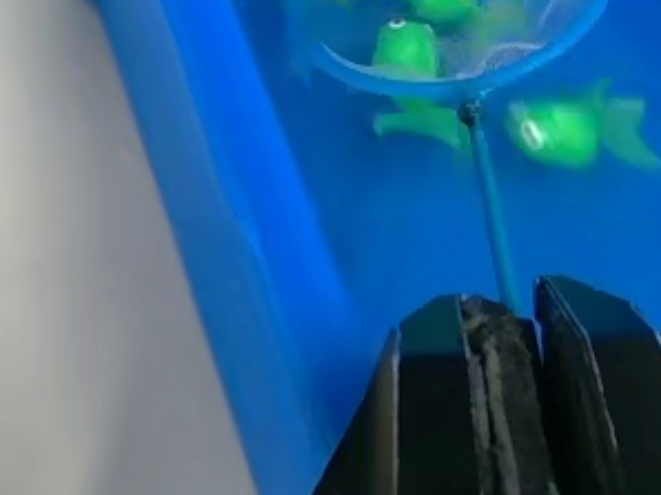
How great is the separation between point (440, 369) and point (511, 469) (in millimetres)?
11

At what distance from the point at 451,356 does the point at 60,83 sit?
15.6cm

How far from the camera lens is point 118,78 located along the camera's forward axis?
206 millimetres

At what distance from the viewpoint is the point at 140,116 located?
197mm

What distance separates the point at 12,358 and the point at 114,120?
0.057 metres

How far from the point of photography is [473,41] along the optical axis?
0.188m

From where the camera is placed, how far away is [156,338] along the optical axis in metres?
0.180

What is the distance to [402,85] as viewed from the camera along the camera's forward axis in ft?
0.604

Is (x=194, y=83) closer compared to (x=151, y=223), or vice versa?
(x=194, y=83)

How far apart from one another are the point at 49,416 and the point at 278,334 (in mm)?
84

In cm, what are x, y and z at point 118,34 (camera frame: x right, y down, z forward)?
(-4.6, -4.7, 20.1)

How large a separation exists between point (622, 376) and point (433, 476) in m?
0.018

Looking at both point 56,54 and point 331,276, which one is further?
point 56,54

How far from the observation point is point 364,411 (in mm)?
69

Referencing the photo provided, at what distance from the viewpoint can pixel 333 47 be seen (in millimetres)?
196

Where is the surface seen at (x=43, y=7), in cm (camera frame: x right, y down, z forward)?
(-6.6, -5.5, 21.2)

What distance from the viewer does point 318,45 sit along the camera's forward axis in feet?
0.642

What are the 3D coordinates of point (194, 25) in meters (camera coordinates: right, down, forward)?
(-0.019, -0.032, 0.129)

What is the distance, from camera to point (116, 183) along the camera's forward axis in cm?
19.5
